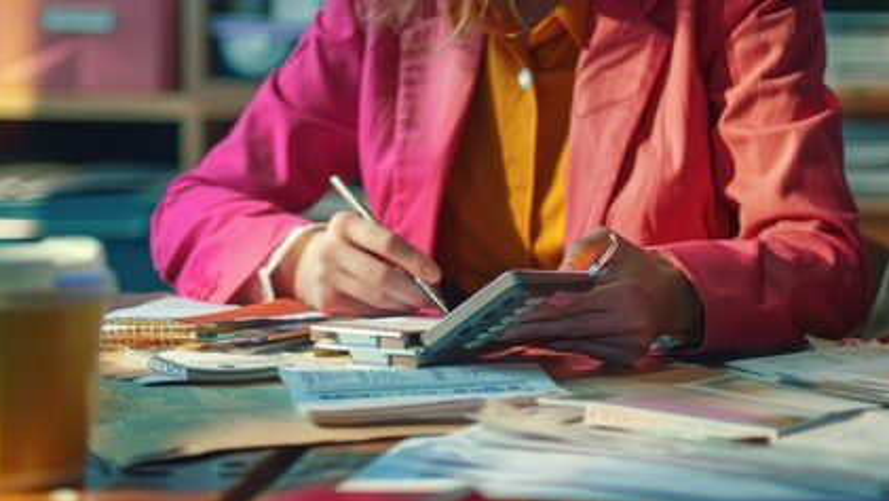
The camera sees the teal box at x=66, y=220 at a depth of 2.8 metres.
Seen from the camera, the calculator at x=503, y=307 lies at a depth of 1.3 metres.
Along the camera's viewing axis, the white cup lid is 1.0 metres out.
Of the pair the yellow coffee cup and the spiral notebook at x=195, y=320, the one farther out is the spiral notebook.
